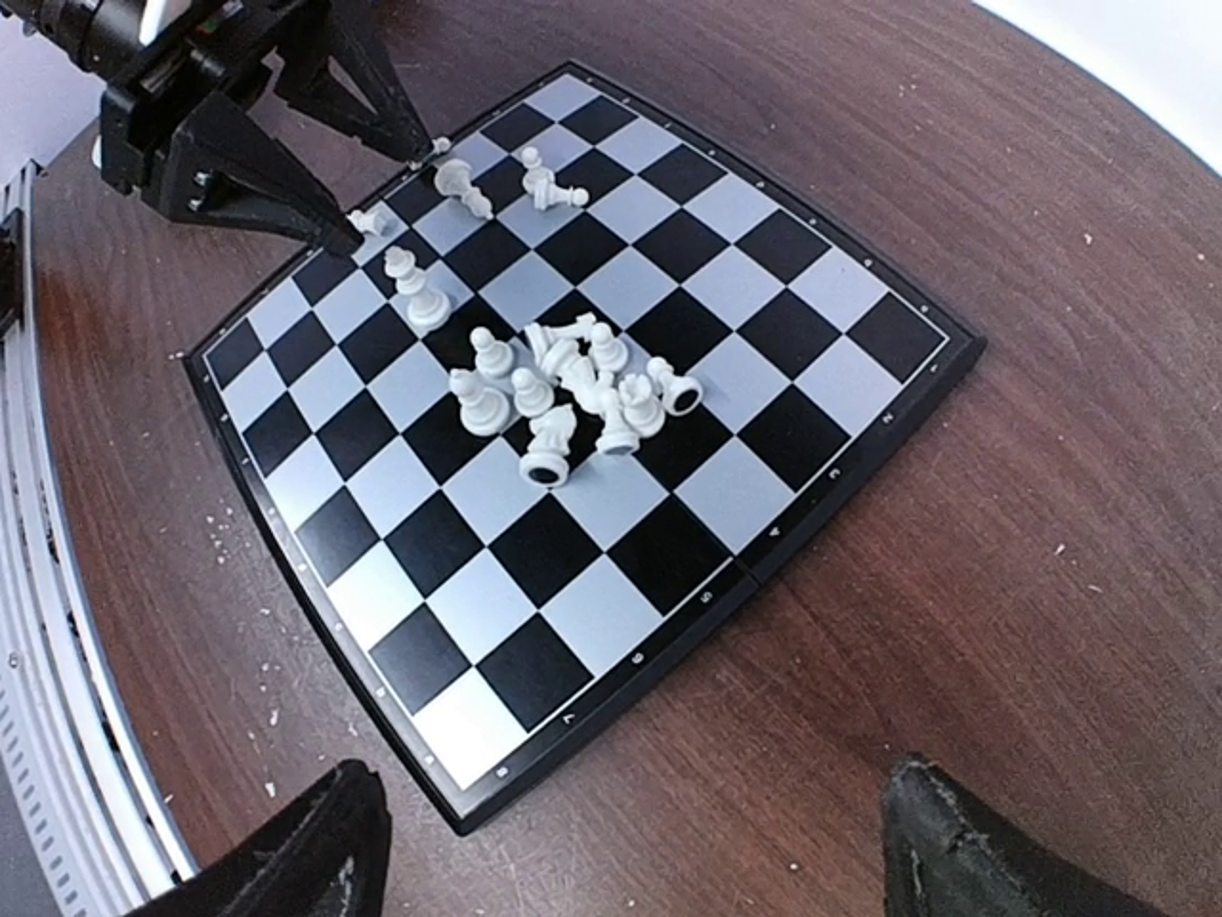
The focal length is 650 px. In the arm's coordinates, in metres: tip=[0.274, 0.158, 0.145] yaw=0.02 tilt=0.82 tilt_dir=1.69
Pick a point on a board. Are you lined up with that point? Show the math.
Board: at (493, 610)
Spot straight below the gripper: (671, 752)
Error right in the image ~ -0.062 m
Error up in the image ~ 0.051 m
Image right, in the arm's axes = (cos(yaw), sin(yaw)) = (cos(0.02), sin(0.02)) = (1.000, 0.020)
Image up, in the arm's axes = (-sin(yaw), cos(yaw)) = (-0.020, 1.000)
Move = error right * image right + error up * image up = -0.062 * (1.000, 0.020) + 0.051 * (-0.020, 1.000) = (-0.063, 0.050) m
Target = tip + move = (0.274, 0.158) + (-0.063, 0.050) = (0.211, 0.208) m
Length of the move = sqrt((-0.063)**2 + 0.050**2) = 0.080 m
Lined up (within 0.02 m)? 0.080 >= 0.02, so no
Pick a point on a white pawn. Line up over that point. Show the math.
White pawn: at (485, 405)
Spot straight below the gripper: (671, 752)
Error right in the image ~ -0.065 m
Error up in the image ~ 0.129 m
Image right, in the arm's axes = (cos(yaw), sin(yaw)) = (cos(0.02), sin(0.02)) = (1.000, 0.020)
Image up, in the arm's axes = (-sin(yaw), cos(yaw)) = (-0.020, 1.000)
Move = error right * image right + error up * image up = -0.065 * (1.000, 0.020) + 0.129 * (-0.020, 1.000) = (-0.068, 0.128) m
Target = tip + move = (0.274, 0.158) + (-0.068, 0.128) = (0.206, 0.286) m
Length of the move = sqrt((-0.068)**2 + 0.128**2) = 0.145 m
Lined up already (within 0.02 m)? 0.145 >= 0.02, so no
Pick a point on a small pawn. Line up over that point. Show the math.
Small pawn: at (680, 390)
Spot straight below the gripper: (671, 752)
Error right in the image ~ 0.010 m
Error up in the image ~ 0.126 m
Image right, in the arm's axes = (cos(yaw), sin(yaw)) = (cos(0.02), sin(0.02)) = (1.000, 0.020)
Image up, in the arm's axes = (-sin(yaw), cos(yaw)) = (-0.020, 1.000)
Move = error right * image right + error up * image up = 0.010 * (1.000, 0.020) + 0.126 * (-0.020, 1.000) = (0.007, 0.126) m
Target = tip + move = (0.274, 0.158) + (0.007, 0.126) = (0.281, 0.284) m
Length of the move = sqrt(0.007**2 + 0.126**2) = 0.126 m
Lined up already (within 0.02 m)? 0.126 >= 0.02, so no
